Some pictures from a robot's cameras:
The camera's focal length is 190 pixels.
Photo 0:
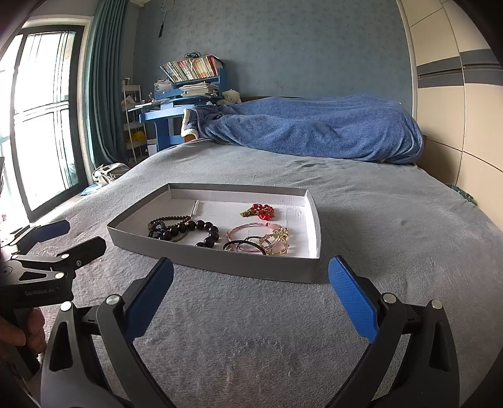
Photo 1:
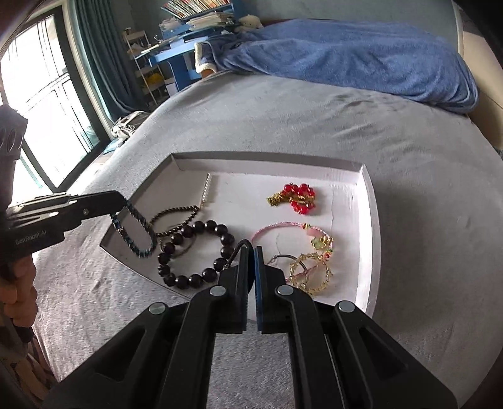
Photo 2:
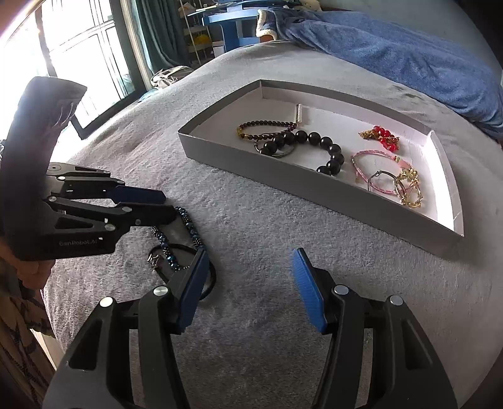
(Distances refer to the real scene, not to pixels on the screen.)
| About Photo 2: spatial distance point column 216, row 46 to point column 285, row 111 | 190.5 centimetres |
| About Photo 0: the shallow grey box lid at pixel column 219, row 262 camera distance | 20.0 centimetres |
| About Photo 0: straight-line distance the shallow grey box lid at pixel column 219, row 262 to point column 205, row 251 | 1.9 centimetres |
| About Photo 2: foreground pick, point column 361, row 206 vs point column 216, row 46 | point column 361, row 206 |
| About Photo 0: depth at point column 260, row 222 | 30.5 centimetres |
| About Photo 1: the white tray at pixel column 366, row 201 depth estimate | 17.7 centimetres |
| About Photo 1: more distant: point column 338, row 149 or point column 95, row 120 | point column 95, row 120 |
